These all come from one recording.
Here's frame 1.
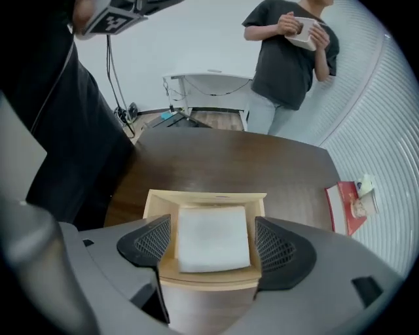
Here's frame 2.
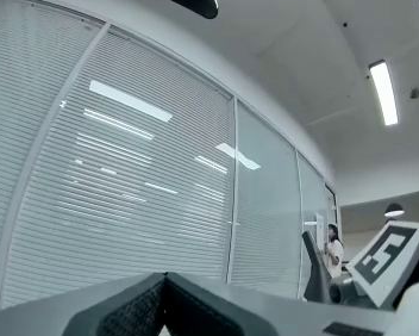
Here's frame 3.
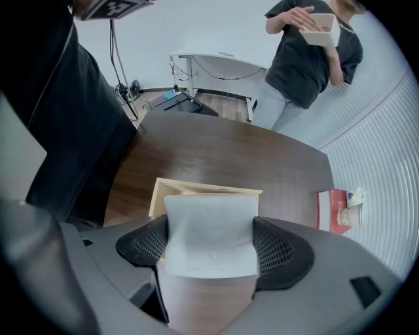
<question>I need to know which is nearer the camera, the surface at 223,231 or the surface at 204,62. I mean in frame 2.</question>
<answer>the surface at 223,231</answer>
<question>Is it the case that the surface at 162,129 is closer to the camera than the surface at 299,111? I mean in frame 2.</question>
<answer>yes</answer>
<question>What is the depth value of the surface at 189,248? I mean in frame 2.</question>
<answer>roughly 32.4 inches</answer>
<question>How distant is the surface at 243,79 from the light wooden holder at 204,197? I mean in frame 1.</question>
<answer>roughly 64.3 inches</answer>
